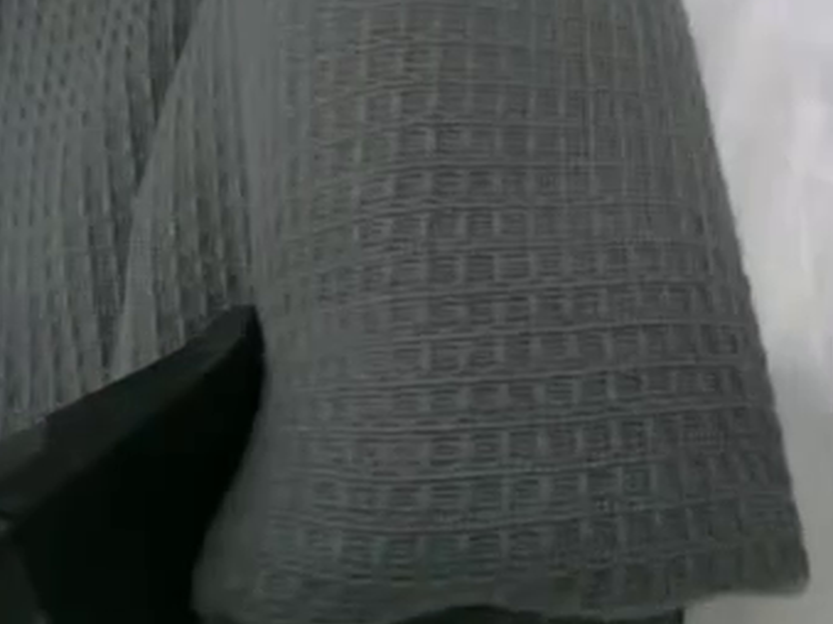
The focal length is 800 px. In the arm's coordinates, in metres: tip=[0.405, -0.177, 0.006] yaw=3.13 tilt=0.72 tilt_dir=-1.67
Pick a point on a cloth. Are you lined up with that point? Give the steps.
Cloth: pixel (13, 40)
Going straight down, the gripper lands at: (559, 373)
Error right in the picture ≈ -0.097 m
Error up in the picture ≈ 0.065 m
Picture right, in the arm's axes = (cos(yaw), sin(yaw)) = (cos(3.13), sin(3.13)) = (-1.000, 0.012)
Picture up, in the arm's axes = (-sin(yaw), cos(yaw)) = (-0.012, -1.000)
Move = error right × picture right + error up × picture up = -0.097 × (-1.000, 0.012) + 0.065 × (-0.012, -1.000) = (0.096, -0.066) m
New position = tip + move = (0.405, -0.177) + (0.096, -0.066) = (0.501, -0.243) m
Length of the move = √(0.096² + (-0.066)²) = 0.116 m
Lined up (within 0.02 m)? 0.116 ≥ 0.02, so no
